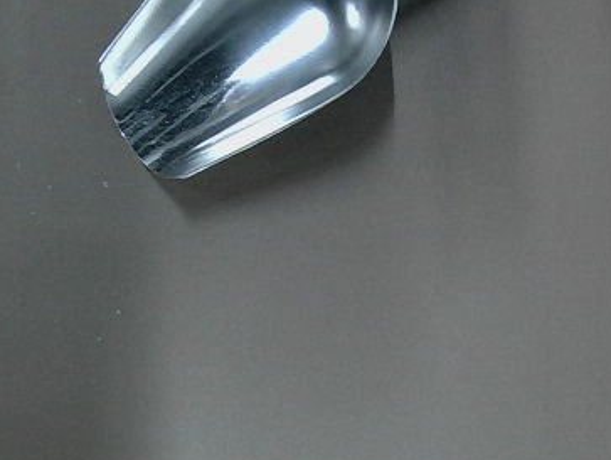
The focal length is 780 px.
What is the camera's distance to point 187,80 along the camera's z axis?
359 millimetres

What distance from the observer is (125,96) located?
14.36 inches

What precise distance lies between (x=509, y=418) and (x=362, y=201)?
12.6cm

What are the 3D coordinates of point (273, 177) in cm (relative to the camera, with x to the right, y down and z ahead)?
(-1.6, -2.5, 37.9)

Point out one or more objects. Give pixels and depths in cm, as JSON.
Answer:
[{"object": "scoop", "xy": [249, 34], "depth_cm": 35.5}]

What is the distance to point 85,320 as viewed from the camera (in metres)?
0.373

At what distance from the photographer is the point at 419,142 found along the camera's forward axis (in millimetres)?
381

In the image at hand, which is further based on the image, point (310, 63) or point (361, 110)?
point (361, 110)

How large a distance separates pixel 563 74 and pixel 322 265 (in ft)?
0.484

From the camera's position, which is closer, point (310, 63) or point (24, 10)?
point (310, 63)

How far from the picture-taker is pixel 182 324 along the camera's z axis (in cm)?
37.3

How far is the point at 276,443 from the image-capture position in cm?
36.9

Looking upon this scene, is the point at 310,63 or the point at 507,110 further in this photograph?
the point at 507,110

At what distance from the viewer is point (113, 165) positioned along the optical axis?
14.92 inches

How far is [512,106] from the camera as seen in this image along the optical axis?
38.3 cm

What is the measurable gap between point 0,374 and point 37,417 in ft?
0.090

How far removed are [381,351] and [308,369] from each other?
1.42 inches

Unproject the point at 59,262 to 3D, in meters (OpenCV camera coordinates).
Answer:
(-0.119, 0.016, 0.375)
